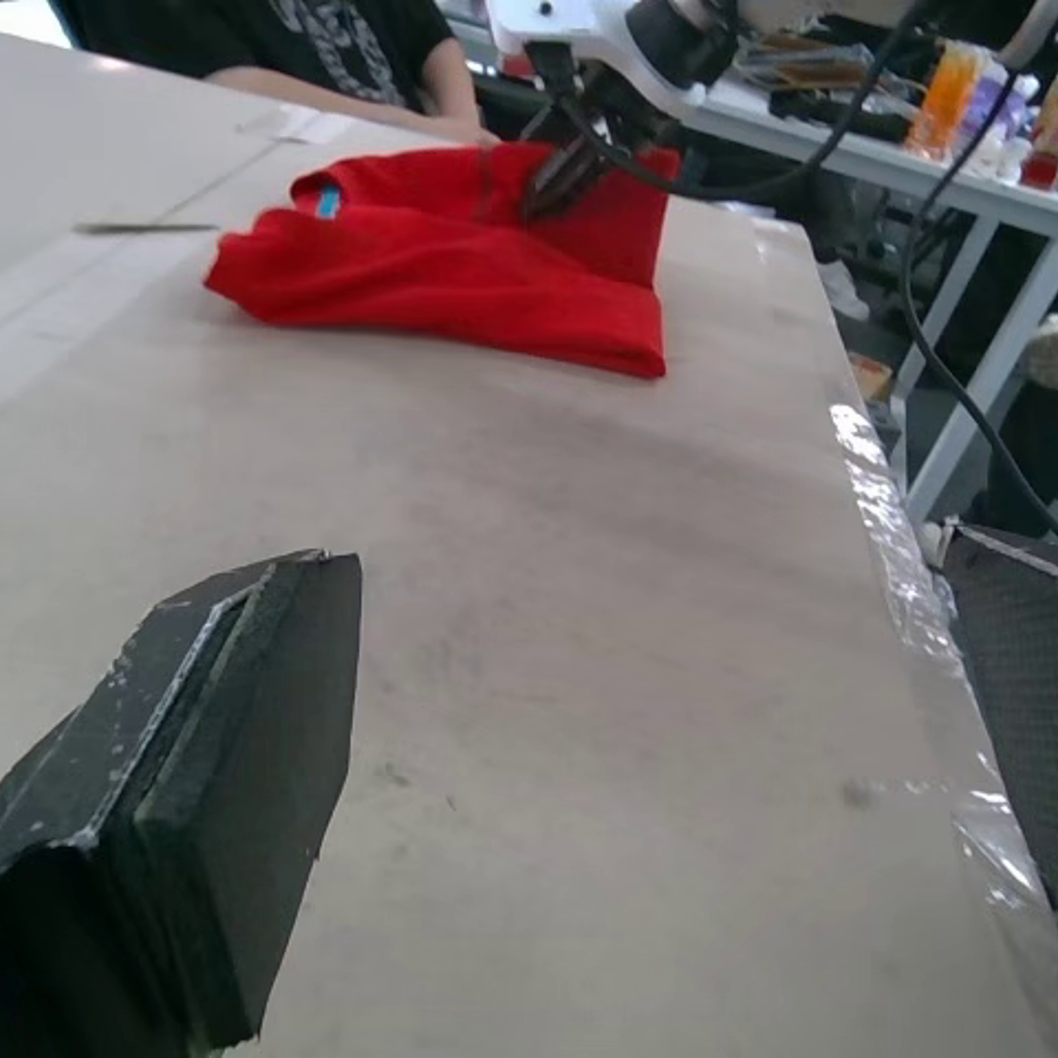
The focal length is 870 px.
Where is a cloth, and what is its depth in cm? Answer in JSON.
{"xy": [426, 252], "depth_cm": 42.8}
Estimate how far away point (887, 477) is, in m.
0.41
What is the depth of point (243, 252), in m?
0.39
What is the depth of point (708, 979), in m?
0.20
